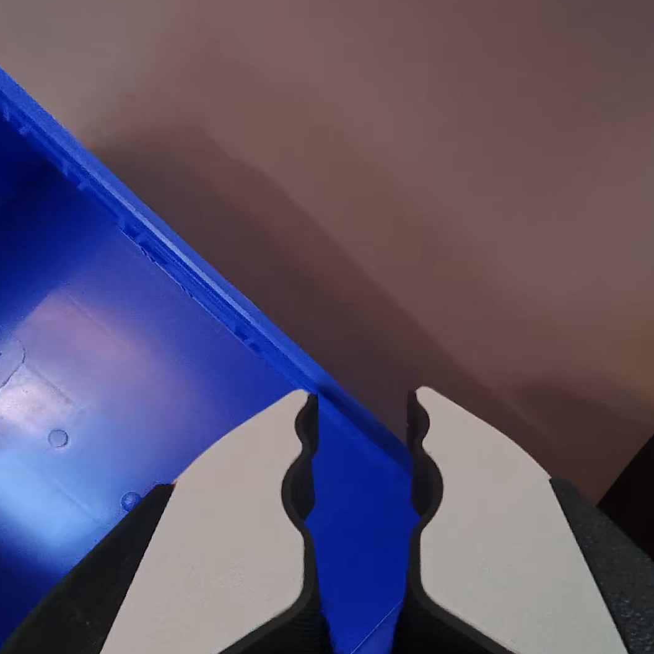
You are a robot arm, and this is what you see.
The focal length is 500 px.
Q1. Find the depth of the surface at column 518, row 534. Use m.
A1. I'd say 0.075 m.

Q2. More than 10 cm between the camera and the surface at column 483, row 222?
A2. Yes

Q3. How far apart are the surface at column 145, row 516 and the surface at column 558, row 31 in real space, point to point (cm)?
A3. About 28.5 cm.

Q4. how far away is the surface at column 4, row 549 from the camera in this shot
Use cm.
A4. Close to 21.8 cm.

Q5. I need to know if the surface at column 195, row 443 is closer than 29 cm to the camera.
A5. Yes

